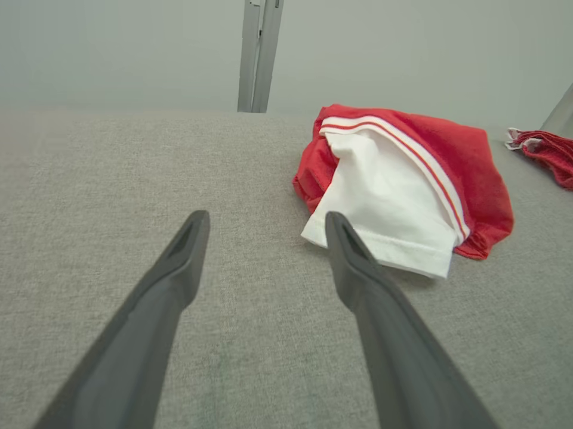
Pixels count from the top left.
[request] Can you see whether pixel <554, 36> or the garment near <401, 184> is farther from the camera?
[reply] pixel <554, 36>
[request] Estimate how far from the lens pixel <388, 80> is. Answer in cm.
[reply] 76.1 centimetres
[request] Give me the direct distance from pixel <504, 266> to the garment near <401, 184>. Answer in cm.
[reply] 12.2 centimetres
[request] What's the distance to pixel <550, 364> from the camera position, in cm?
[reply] 20.3 centimetres
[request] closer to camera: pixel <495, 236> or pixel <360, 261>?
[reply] pixel <360, 261>
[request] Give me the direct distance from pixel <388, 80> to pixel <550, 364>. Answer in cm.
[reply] 72.2 centimetres
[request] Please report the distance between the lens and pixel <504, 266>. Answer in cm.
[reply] 25.5 centimetres
